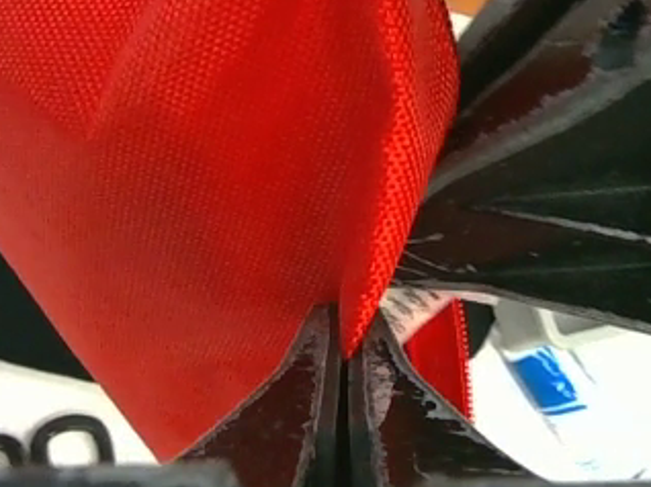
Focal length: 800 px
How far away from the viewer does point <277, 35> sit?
Its depth is about 11.0 cm.
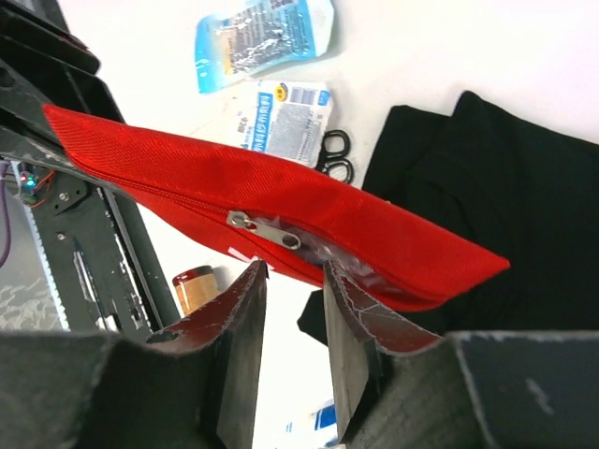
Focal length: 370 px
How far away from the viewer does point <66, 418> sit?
Its depth is about 2.9 cm.
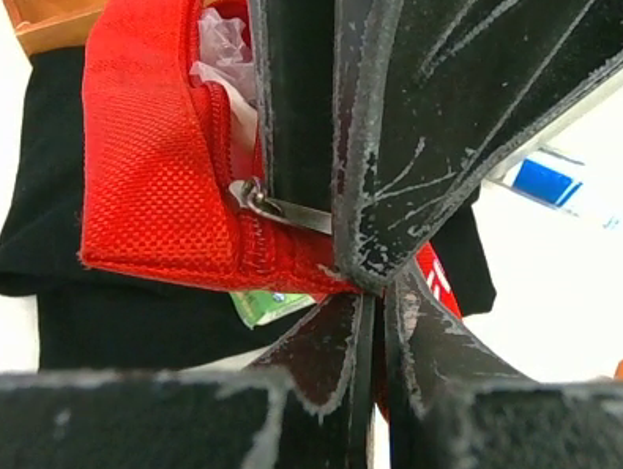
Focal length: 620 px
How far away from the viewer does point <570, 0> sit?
Its depth is about 8.7 cm.
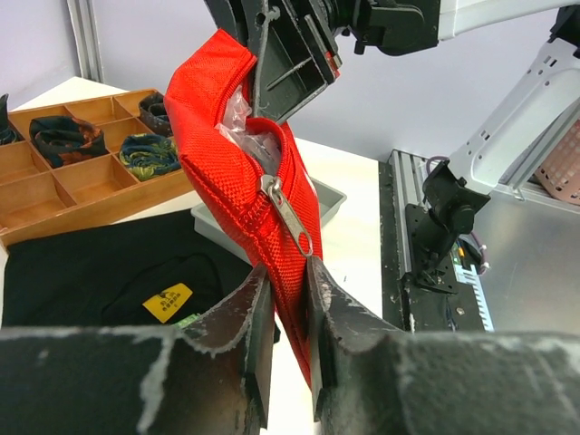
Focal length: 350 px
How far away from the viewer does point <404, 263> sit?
Its depth is about 57.1 cm.
